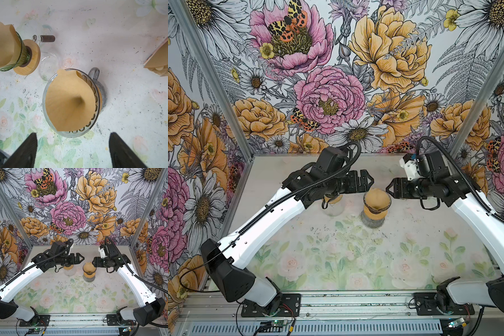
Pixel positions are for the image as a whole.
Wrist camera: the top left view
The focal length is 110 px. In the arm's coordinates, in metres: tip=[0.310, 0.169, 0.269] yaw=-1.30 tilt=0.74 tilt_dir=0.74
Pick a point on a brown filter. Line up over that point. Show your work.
Brown filter: pixel (68, 101)
Where the gripper would land: (92, 120)
Offset right in the picture ≈ -0.061 m
Offset up in the picture ≈ 0.026 m
Picture right, in the arm's axes = (cos(yaw), sin(yaw)) = (cos(-1.30), sin(-1.30)) = (0.267, -0.964)
Picture up, in the arm's axes = (-sin(yaw), cos(yaw)) = (0.964, 0.267)
Move = offset right × picture right + offset up × picture up = -0.061 × (0.267, -0.964) + 0.026 × (0.964, 0.267) = (0.009, 0.066) m
Goal = tip + move = (0.310, 0.169) + (0.009, 0.066) = (0.319, 0.235) m
Distance to move = √(0.009² + 0.066²) = 0.067 m
Lined up already (within 0.02 m)? 0.067 ≥ 0.02, so no
